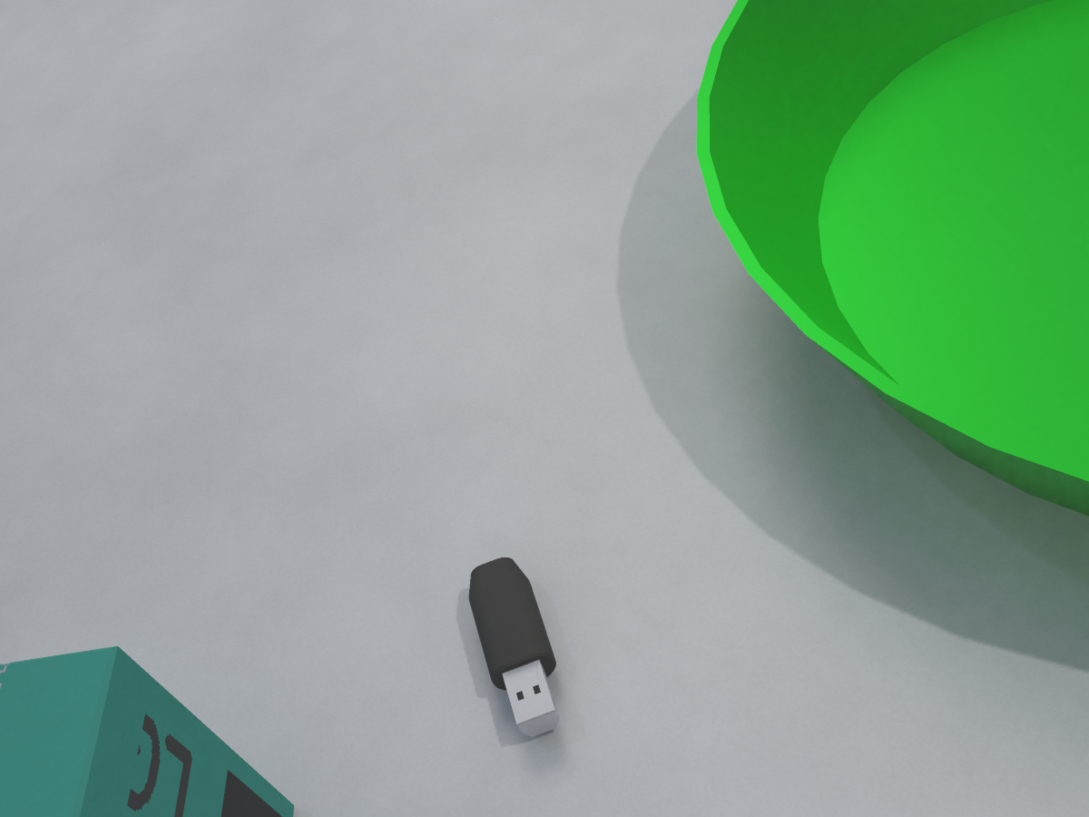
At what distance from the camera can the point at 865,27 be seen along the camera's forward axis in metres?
0.318

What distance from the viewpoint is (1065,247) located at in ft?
0.891

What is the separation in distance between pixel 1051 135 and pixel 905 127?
0.122ft

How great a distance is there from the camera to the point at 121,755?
172 millimetres

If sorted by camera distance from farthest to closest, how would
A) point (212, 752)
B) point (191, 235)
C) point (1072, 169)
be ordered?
point (191, 235)
point (1072, 169)
point (212, 752)

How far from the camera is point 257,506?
28.3 centimetres

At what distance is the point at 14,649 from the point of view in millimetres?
272

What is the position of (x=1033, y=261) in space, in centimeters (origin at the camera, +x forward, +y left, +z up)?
(27.1, -11.7, 3.5)

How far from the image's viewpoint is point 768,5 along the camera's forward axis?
29.8cm

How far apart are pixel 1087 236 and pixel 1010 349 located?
41 mm

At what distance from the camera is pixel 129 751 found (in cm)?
17.4

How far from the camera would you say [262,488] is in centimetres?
28.6

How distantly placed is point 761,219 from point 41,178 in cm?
27.0

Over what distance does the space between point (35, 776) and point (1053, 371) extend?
0.704ft

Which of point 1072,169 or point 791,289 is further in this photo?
point 1072,169

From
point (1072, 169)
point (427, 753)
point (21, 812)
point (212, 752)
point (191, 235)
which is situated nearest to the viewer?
point (21, 812)

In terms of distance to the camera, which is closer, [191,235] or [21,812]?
[21,812]

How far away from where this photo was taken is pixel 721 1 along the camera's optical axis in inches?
14.78

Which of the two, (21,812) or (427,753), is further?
(427,753)

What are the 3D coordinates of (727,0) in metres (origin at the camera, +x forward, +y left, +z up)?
(0.375, -0.061, 0.135)

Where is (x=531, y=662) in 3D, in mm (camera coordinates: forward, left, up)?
(229, 3, -51)

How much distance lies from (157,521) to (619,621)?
12.5cm

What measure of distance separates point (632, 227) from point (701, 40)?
0.087m
